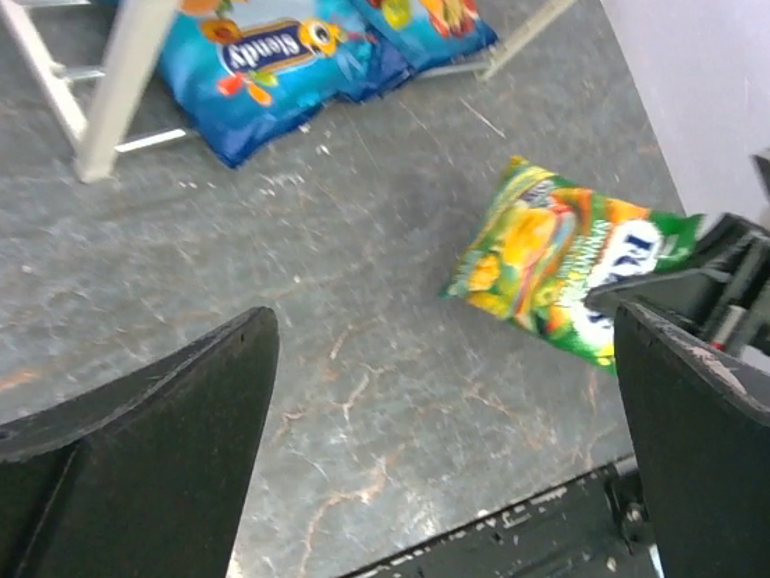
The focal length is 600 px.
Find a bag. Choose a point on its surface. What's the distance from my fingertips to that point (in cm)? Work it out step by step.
Where the fingertips would meet: at (443, 321), depth ≈ 14.9 cm
Bag: at (566, 240), depth ≈ 44.1 cm
Forward = object depth − fingertip depth = 44.1 − 14.9 = 29.2 cm
Right of the fingertips ≈ 8.6 cm
Down from the fingertips ≈ -2.3 cm
Distance = √(forward² + right² + down²) = √(29.2² + 8.6² + (-2.3)²) = 30.5 cm
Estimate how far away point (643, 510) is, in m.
0.579
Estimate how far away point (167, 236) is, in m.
0.420
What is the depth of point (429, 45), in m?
0.582
